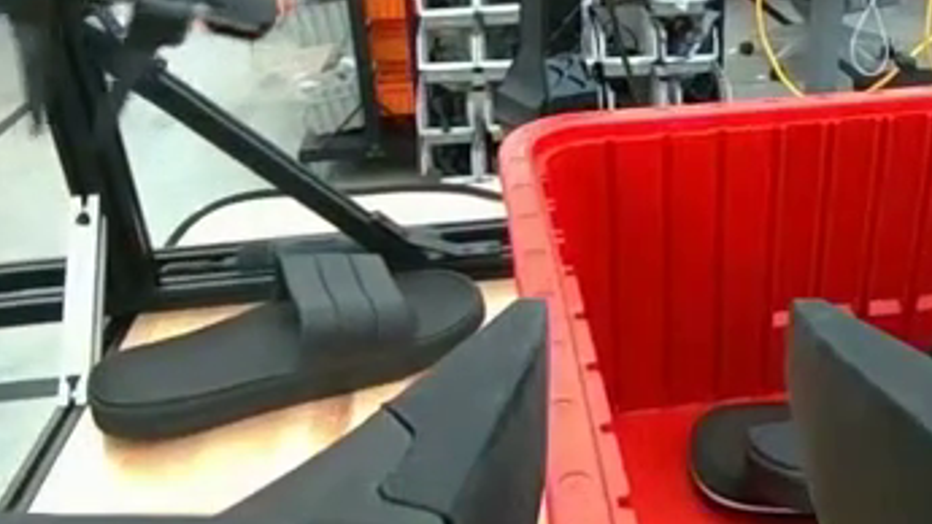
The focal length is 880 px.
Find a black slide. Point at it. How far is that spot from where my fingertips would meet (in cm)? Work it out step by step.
Where the fingertips would meet: pixel (666, 333), depth ≈ 10.9 cm
Black slide: pixel (366, 322), depth ≈ 58.7 cm
Forward = object depth - fingertip depth = 58.7 - 10.9 = 47.8 cm
Right of the fingertips ≈ -15.5 cm
Down from the fingertips ≈ 7.4 cm
Total distance = sqrt(forward^2 + right^2 + down^2) = sqrt(47.8^2 + (-15.5)^2 + 7.4^2) = 50.8 cm
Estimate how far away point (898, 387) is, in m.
0.078
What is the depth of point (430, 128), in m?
2.374
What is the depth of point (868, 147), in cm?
51.0
